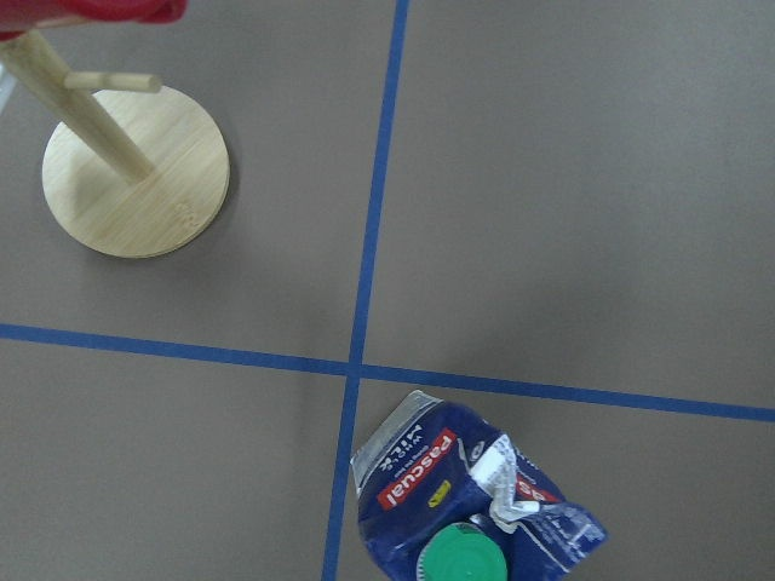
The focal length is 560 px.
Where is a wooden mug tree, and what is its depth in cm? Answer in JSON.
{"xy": [136, 157], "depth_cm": 36.8}
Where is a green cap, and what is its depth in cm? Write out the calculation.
Location: (461, 553)
Edge pixels: (422, 551), (501, 551)
Apparent span = 501 - 422 = 79 px
True span ~ 3.1 cm
Distance = focal length * true span / apparent span = 560 * 3.1 / 79 = 22.0 cm
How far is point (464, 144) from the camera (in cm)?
43.4
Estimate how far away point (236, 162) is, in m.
0.416
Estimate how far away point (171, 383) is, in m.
0.393
